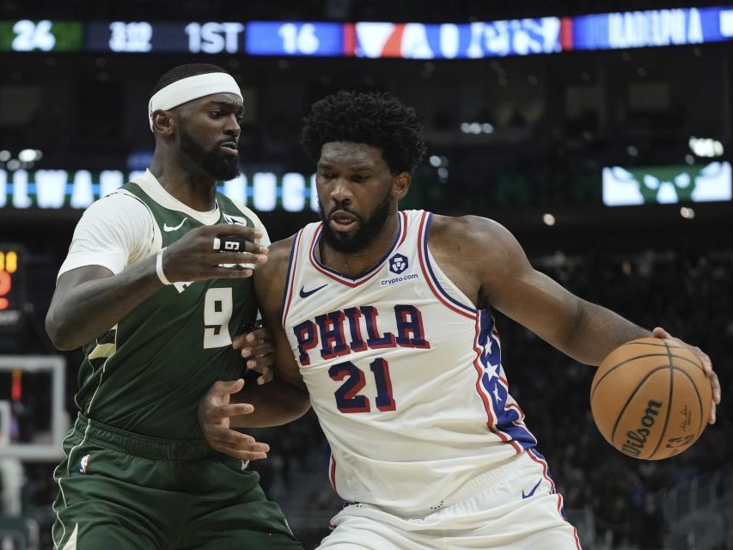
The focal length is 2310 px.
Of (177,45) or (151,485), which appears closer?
(151,485)

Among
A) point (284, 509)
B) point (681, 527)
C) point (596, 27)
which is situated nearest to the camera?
point (681, 527)

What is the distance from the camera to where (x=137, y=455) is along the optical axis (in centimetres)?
857

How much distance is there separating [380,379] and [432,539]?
66 cm

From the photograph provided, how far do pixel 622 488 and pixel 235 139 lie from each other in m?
25.8

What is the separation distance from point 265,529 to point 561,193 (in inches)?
1326

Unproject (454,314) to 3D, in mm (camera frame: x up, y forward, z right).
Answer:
(-143, 8444, 320)

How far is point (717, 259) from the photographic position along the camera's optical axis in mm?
46915

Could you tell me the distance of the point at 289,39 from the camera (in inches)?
1762

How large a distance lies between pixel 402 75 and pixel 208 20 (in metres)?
8.42

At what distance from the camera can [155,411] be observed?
860cm

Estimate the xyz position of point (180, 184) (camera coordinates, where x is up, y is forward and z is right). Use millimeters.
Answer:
(352, 8995, -721)

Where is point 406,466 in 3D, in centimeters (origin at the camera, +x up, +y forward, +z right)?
(-67, 816, 14)

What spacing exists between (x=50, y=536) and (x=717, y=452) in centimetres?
1119

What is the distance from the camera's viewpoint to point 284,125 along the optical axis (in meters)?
47.5

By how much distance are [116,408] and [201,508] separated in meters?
0.49

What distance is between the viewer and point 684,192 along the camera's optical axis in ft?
134

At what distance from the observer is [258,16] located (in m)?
44.8

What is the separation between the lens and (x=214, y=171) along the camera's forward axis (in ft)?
29.3

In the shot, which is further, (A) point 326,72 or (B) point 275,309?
(A) point 326,72

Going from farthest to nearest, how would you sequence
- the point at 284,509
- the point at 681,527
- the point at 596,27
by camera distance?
the point at 596,27, the point at 284,509, the point at 681,527

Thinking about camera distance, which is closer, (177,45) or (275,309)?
(275,309)

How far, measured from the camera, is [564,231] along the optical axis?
48.3m
